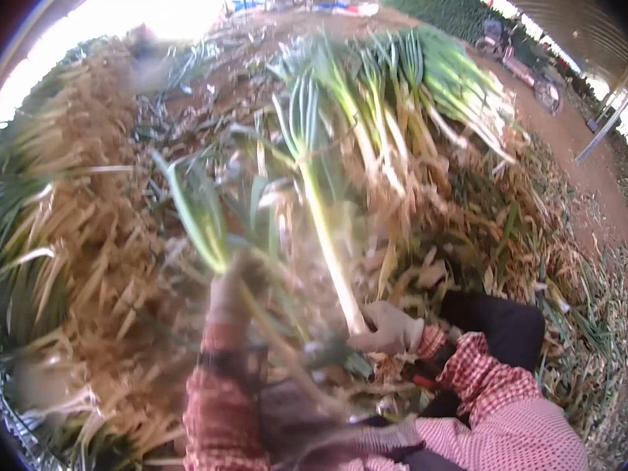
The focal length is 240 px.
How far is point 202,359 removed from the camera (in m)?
0.278

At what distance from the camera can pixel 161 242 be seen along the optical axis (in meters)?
0.851

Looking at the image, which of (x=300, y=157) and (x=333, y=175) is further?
(x=333, y=175)

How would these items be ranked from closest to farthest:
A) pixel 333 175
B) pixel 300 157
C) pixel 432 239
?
pixel 300 157, pixel 333 175, pixel 432 239

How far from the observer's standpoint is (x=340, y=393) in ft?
1.861

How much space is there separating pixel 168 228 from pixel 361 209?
0.817 meters

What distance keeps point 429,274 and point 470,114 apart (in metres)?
0.705

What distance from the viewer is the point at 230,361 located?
0.925ft

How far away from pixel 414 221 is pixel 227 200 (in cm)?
70.0

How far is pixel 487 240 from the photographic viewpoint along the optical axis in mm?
760

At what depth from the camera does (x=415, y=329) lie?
0.306m

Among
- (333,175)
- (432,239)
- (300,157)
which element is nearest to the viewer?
(300,157)

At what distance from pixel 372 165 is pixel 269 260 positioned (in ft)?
1.402

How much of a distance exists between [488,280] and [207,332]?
2.757ft

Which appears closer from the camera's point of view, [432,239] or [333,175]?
[333,175]

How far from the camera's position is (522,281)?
0.638 meters

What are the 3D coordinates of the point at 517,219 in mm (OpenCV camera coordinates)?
(840, -82, 734)

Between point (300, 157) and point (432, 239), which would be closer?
point (300, 157)

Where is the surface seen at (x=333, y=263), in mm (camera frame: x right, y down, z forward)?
(30, 44, 373)

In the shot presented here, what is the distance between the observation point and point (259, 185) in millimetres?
619

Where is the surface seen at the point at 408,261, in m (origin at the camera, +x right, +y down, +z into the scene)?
(0.324, 0.085, 0.779)

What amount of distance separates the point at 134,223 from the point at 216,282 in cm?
79.4

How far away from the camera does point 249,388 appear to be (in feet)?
0.879
